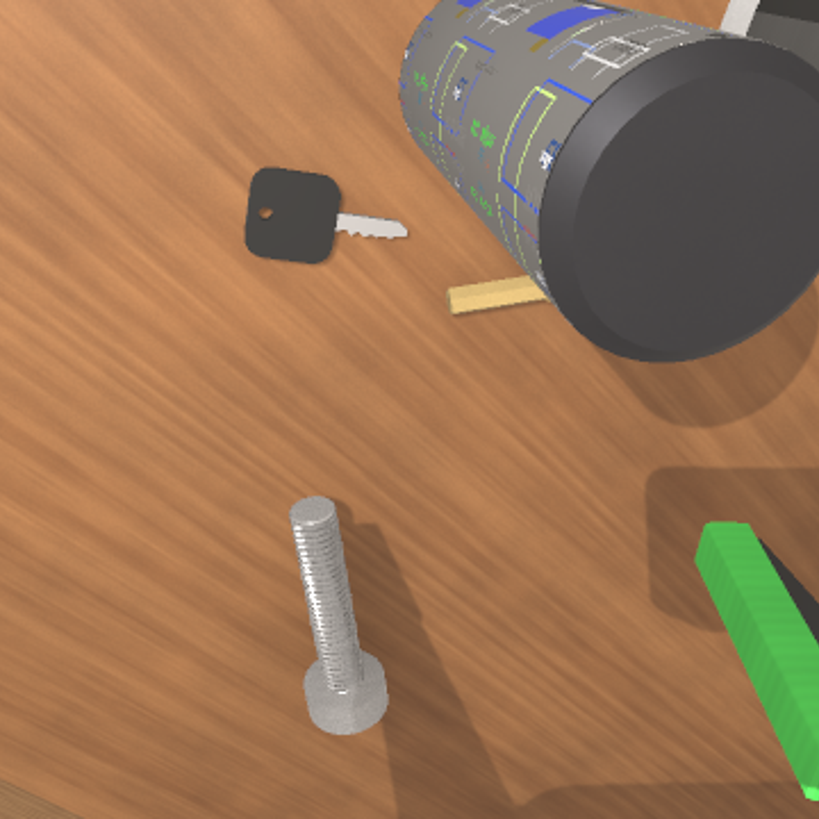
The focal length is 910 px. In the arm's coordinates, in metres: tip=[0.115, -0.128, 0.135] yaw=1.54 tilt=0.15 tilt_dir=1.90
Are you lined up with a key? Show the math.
Key: pixel (303, 217)
Going straight down, the gripper lands at: (271, 187)
Gap right in the picture ≈ 0.009 m
Gap up in the picture ≈ -0.009 m
Picture right, in the arm's axes = (cos(yaw), sin(yaw)) = (cos(1.54), sin(1.54)) = (0.031, 1.000)
Picture up, in the arm's axes = (-sin(yaw), cos(yaw)) = (-1.000, 0.031)
Move = gap right × picture right + gap up × picture up = 0.009 × (0.031, 1.000) + (-0.009) × (-1.000, 0.031) = (0.009, 0.009) m
Target = tip + move = (0.115, -0.128) + (0.009, 0.009) = (0.124, -0.119) m
Length of the move = √(0.009² + 0.009²) = 0.013 m
Lined up (within 0.02 m)? 0.013 < 0.02, so yes
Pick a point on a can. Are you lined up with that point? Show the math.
Can: pixel (635, 164)
Going straight down, the gripper lands at: (271, 187)
Gap right in the picture ≈ 0.048 m
Gap up in the picture ≈ 0.038 m
Picture right, in the arm's axes = (cos(yaw), sin(yaw)) = (cos(1.54), sin(1.54)) = (0.031, 1.000)
Picture up, in the arm's axes = (-sin(yaw), cos(yaw)) = (-1.000, 0.031)
Move = gap right × picture right + gap up × picture up = 0.048 × (0.031, 1.000) + 0.038 × (-1.000, 0.031) = (-0.037, 0.049) m
Target = tip + move = (0.115, -0.128) + (-0.037, 0.049) = (0.078, -0.079) m
Length of the move = √((-0.037)² + 0.049²) = 0.061 m
Lined up (within 0.02 m)? 0.061 ≥ 0.02, so no
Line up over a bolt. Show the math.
Bolt: pixel (342, 674)
Going straight down, the gripper lands at: (271, 187)
Gap right in the picture ≈ 0.022 m
Gap up in the picture ≈ -0.171 m
Picture right, in the arm's axes = (cos(yaw), sin(yaw)) = (cos(1.54), sin(1.54)) = (0.031, 1.000)
Picture up, in the arm's axes = (-sin(yaw), cos(yaw)) = (-1.000, 0.031)
Move = gap right × picture right + gap up × picture up = 0.022 × (0.031, 1.000) + (-0.171) × (-1.000, 0.031) = (0.172, 0.017) m
Target = tip + move = (0.115, -0.128) + (0.172, 0.017) = (0.287, -0.111) m
Length of the move = √(0.172² + 0.017²) = 0.173 m
Lined up before the move (within 0.02 m)? 0.173 ≥ 0.02, so no
